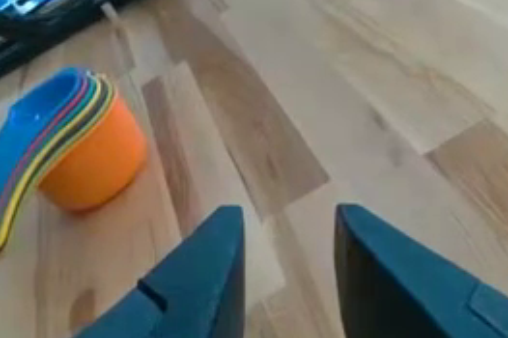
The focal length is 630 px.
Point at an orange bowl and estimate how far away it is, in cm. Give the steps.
Pixel: (97, 169)
Opposite edges: (62, 207), (136, 124)
Span in the image = √((136 - 62)² + (207 - 124)²) = 111 px
Real span ≈ 7.4 cm
Depth = focal length × real span / span in the image = 630 × 7.4 / 111 = 42.0 cm
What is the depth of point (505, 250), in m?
0.252
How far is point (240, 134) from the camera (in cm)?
40.8
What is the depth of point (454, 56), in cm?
36.4
